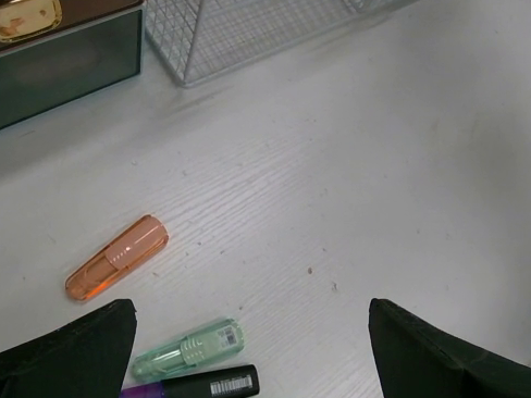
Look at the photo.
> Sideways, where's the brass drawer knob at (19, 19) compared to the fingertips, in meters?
0.123 m left
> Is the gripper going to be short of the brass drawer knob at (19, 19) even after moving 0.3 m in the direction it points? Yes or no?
no
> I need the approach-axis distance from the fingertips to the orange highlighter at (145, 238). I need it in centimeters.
approximately 13.8 cm
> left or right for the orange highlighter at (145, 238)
left
